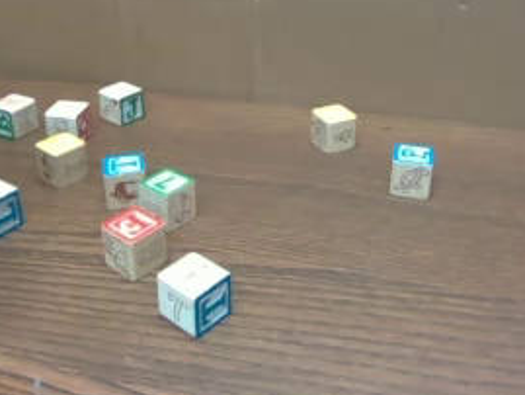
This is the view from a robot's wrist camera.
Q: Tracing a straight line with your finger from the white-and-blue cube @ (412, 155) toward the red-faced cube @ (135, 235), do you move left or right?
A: left
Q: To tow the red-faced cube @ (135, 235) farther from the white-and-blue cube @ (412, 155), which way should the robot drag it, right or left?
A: left
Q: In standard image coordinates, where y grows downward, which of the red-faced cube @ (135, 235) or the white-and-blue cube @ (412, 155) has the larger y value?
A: the red-faced cube
